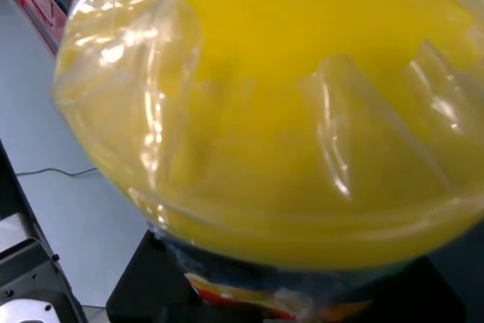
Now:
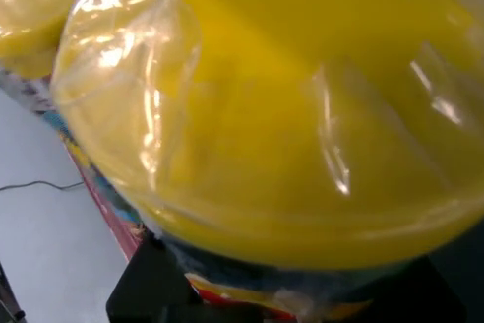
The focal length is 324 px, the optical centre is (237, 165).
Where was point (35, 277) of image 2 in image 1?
hidden
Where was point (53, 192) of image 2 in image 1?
[65, 179]
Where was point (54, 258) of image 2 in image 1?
[67, 241]
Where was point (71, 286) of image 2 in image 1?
[84, 267]
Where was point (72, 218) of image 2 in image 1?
[84, 203]
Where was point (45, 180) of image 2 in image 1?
[56, 168]
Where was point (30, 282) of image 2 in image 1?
hidden
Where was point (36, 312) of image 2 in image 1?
hidden
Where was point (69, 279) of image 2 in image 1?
[82, 260]
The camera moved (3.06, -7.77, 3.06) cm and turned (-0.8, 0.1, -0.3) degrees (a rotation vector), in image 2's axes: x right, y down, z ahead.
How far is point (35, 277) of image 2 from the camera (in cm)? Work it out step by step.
Match in image 1: hidden, so can't triangulate
Depth ≈ 118.6 cm
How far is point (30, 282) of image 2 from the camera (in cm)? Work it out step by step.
Match in image 1: hidden, so can't triangulate
Depth ≈ 118.0 cm
